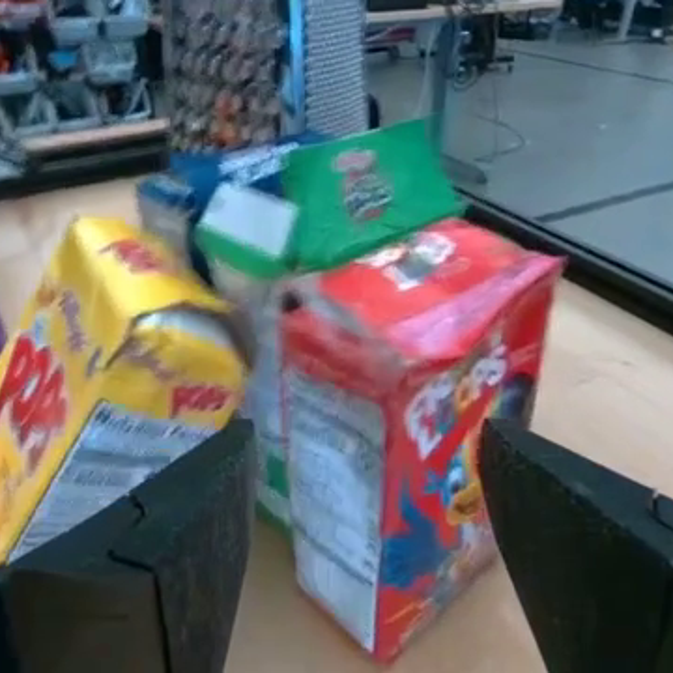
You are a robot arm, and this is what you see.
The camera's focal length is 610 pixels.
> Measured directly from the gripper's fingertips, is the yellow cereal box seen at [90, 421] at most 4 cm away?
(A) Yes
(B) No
(B) No
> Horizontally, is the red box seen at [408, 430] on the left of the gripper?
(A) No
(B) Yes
(A) No
